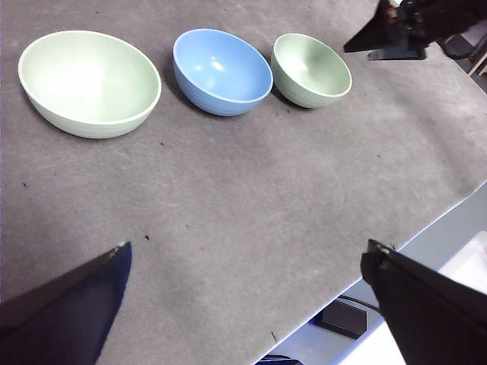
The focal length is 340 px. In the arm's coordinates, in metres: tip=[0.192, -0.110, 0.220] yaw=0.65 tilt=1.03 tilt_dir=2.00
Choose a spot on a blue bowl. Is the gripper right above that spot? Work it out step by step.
Blue bowl: pixel (224, 75)
Spot straight below the gripper: (164, 354)
Gap right in the picture ≈ 0.033 m
Gap up in the picture ≈ 0.368 m
Picture right, in the arm's axes = (cos(yaw), sin(yaw)) = (cos(0.65), sin(0.65)) = (0.796, 0.605)
Picture up, in the arm's axes = (-sin(yaw), cos(yaw)) = (-0.605, 0.796)
Move = gap right × picture right + gap up × picture up = 0.033 × (0.796, 0.605) + 0.368 × (-0.605, 0.796) = (-0.196, 0.313) m
New position = tip + move = (0.192, -0.110) + (-0.196, 0.313) = (-0.004, 0.203) m
Distance to move = √((-0.196)² + 0.313²) = 0.369 m
Lined up (within 0.02 m)? 0.369 ≥ 0.02, so no
